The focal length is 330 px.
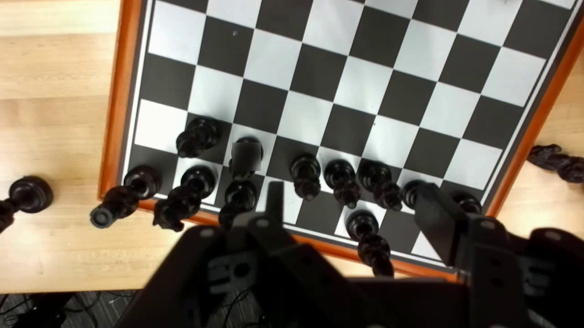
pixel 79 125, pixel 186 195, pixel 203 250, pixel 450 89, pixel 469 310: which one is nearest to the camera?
pixel 469 310

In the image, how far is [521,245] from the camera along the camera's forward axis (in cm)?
11.7

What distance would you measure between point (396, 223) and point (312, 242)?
8.1 centimetres

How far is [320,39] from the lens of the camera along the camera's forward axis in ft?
0.879

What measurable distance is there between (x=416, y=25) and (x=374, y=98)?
6.4 centimetres

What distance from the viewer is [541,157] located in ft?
0.996

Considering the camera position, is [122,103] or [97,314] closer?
[122,103]

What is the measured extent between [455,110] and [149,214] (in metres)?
0.301

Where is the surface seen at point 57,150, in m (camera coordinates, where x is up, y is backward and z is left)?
(0.013, -0.315, 0.221)

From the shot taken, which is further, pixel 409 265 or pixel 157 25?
pixel 409 265

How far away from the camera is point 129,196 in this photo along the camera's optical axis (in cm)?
25.8

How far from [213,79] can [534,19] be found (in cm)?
26.0

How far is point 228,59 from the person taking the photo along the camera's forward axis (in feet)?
0.894

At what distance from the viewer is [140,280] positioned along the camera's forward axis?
0.361 meters

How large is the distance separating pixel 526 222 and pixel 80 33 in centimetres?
44.8

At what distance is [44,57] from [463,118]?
36.3cm

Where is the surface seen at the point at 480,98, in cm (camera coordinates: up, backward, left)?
(5.6, -28.1, -15.8)

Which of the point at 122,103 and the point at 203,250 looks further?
the point at 122,103

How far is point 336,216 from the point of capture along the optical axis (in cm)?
31.3

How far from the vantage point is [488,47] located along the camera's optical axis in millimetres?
270

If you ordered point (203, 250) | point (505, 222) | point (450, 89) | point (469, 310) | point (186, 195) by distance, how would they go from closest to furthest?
point (469, 310)
point (203, 250)
point (186, 195)
point (450, 89)
point (505, 222)

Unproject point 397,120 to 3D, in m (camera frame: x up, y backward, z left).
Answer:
(0.038, -0.286, -0.089)

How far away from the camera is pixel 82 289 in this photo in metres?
0.364
